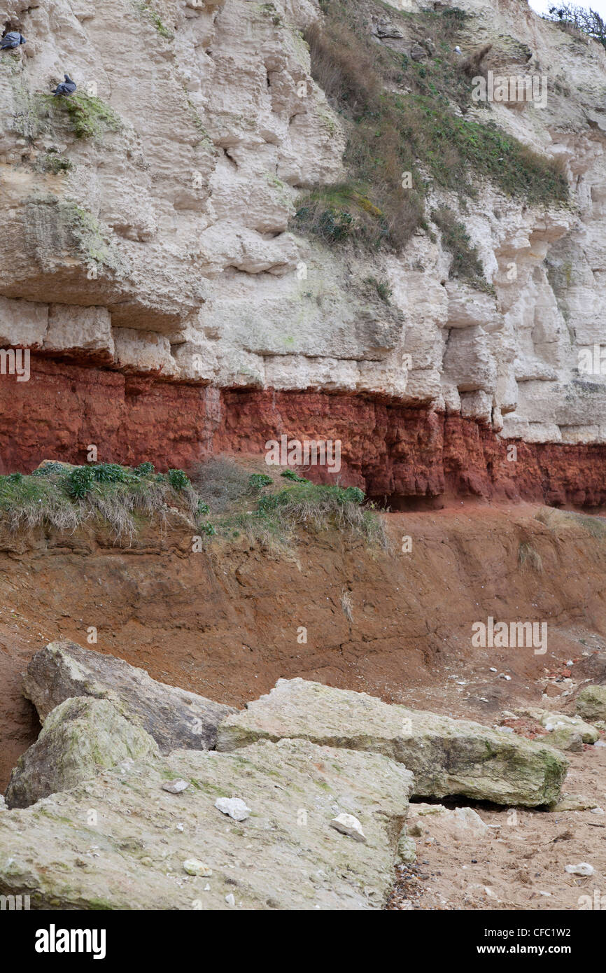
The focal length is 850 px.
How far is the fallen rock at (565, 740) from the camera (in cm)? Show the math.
Edge pixels: (548, 740), (582, 740)
Actual size ≈ 33.9 cm
Size in pixels = 582 - 548 = 34 px
Distance from the camera = focal length · actual size / size in pixels = 850 · 33.9 / 34 = 847.5 cm
